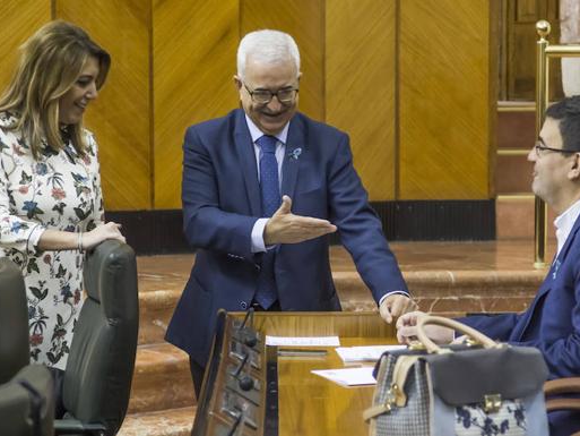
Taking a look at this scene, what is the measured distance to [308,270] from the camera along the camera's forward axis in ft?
18.2

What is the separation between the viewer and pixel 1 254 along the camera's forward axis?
5.49 m

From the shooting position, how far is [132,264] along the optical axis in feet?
16.1

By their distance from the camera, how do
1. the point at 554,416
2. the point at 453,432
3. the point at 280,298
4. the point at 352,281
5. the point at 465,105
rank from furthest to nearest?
the point at 465,105 → the point at 352,281 → the point at 280,298 → the point at 554,416 → the point at 453,432

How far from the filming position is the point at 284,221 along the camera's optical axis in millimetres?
5114

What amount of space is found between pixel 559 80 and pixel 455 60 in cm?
498

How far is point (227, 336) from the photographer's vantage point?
16.4 ft

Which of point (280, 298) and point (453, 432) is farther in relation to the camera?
point (280, 298)

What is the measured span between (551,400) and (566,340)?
0.18m

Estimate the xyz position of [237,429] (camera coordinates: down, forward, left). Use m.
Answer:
(0.38, 3.78, 0.09)

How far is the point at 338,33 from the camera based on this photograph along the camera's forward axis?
11.0 m

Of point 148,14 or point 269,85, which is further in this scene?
point 148,14

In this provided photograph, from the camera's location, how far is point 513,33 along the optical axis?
16885 millimetres

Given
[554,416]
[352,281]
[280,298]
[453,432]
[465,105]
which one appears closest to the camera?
[453,432]

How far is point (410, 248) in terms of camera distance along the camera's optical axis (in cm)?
1076

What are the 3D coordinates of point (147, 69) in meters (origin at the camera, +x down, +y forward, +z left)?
(-0.74, 10.48, 0.71)

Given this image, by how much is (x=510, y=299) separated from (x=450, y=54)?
218cm

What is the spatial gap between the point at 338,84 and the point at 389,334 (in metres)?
5.70

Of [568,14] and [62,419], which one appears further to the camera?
[568,14]

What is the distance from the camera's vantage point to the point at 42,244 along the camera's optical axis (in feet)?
17.6

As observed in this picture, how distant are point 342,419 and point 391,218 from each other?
23.6 ft

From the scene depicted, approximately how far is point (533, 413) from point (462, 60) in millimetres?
7788

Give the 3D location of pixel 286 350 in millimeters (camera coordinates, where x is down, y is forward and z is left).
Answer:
(318, 5032, 8)
